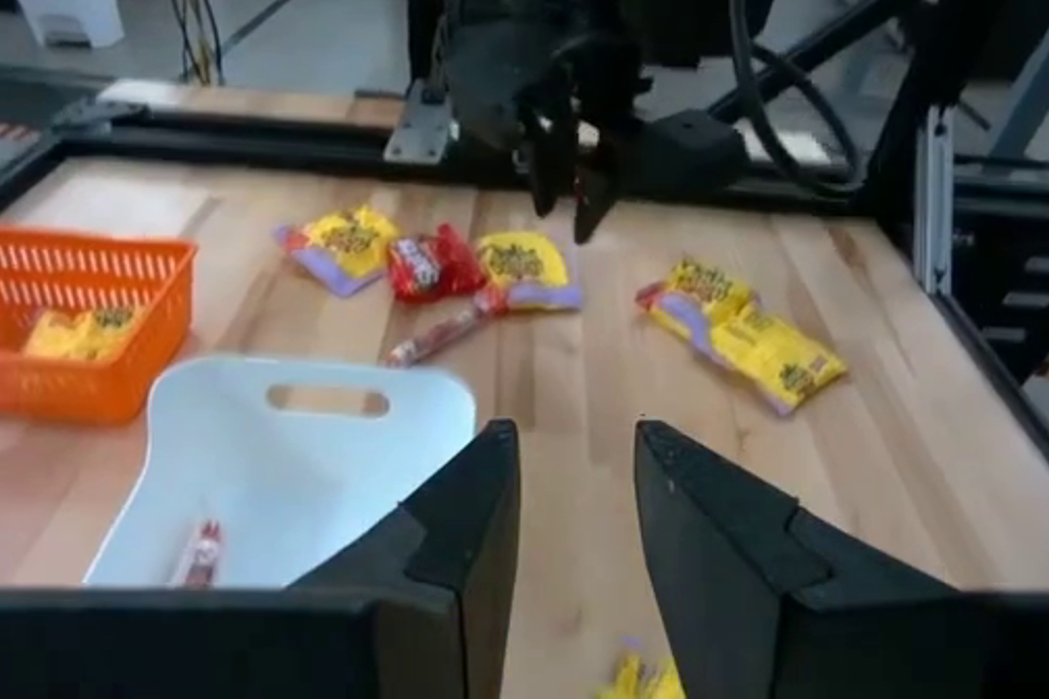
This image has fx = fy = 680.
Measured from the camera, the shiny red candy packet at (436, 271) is 46.9 cm away.
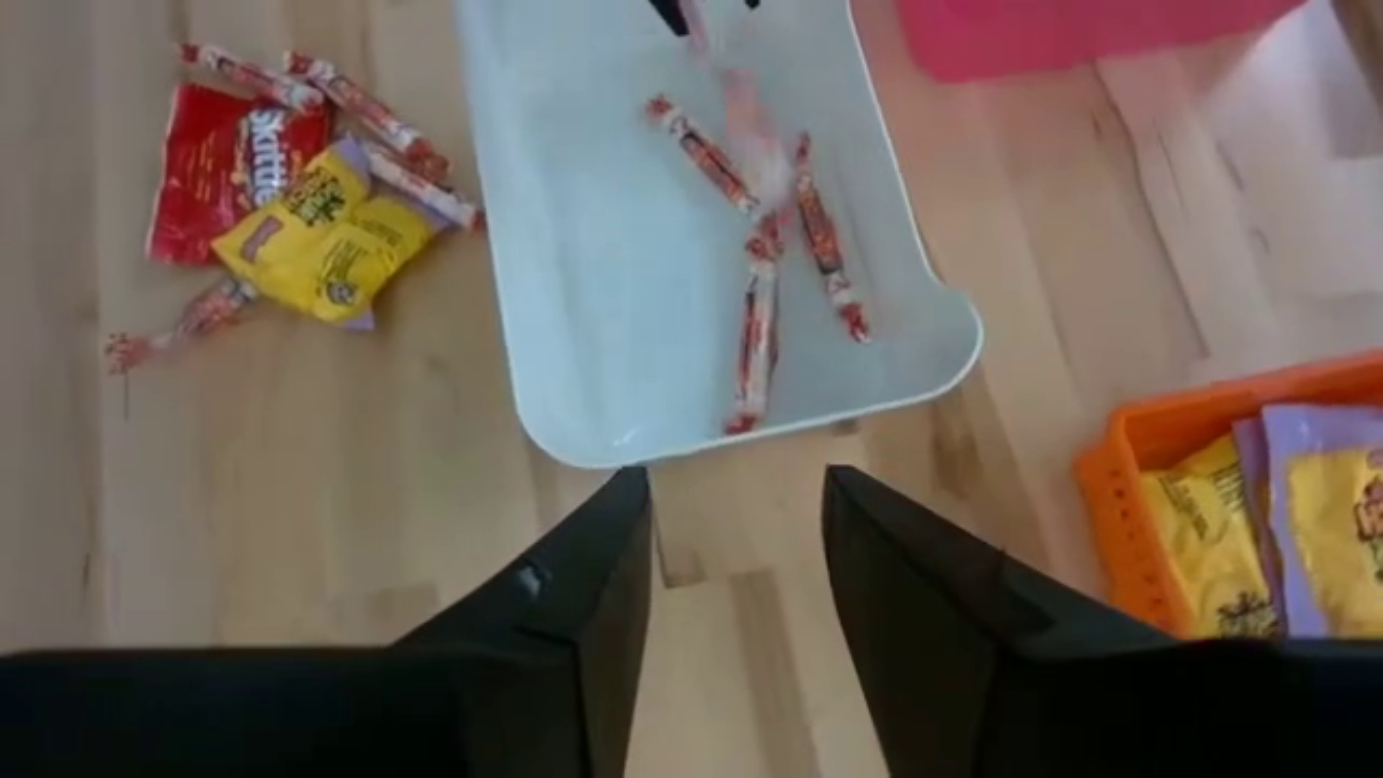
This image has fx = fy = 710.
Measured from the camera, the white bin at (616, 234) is 29.6 cm away.
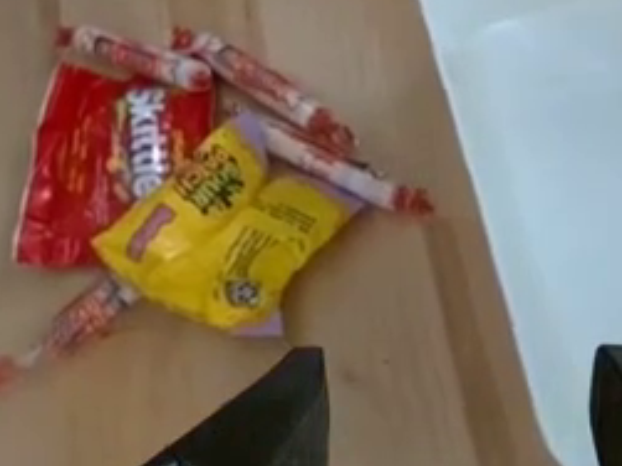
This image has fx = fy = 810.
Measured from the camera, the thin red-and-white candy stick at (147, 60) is 31.4 cm away.
